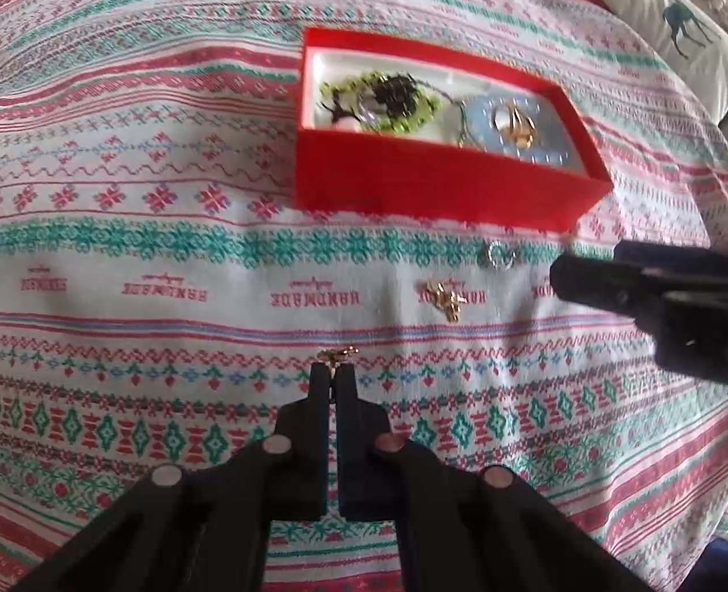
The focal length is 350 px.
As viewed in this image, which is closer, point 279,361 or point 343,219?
point 279,361

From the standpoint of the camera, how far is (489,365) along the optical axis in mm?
166

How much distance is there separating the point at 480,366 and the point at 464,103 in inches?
5.64

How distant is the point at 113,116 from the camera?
0.151 meters

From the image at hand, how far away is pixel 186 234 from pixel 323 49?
12.9 centimetres

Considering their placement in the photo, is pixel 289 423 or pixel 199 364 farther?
pixel 199 364

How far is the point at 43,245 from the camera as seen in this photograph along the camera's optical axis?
0.388 feet

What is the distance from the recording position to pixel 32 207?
118 mm

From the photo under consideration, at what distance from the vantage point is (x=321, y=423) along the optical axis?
9.0 centimetres

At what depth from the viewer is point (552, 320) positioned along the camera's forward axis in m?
0.181

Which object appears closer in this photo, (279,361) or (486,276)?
(279,361)

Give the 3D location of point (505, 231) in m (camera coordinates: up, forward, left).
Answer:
(0.037, 0.195, -0.084)

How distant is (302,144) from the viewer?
131mm

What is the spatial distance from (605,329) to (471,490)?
0.589 ft

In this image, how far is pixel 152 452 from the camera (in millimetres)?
114

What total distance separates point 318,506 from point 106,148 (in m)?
0.197

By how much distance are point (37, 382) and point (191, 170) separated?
0.133 metres

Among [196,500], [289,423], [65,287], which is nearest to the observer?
[196,500]

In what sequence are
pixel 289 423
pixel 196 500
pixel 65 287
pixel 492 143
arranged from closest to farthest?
pixel 196 500 < pixel 289 423 < pixel 65 287 < pixel 492 143

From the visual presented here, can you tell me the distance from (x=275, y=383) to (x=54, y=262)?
0.406 ft

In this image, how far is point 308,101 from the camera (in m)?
0.146

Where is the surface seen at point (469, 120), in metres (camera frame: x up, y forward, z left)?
(0.095, 0.171, -0.060)

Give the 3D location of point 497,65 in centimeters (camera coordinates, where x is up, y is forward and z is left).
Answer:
(14.5, 17.8, -8.9)
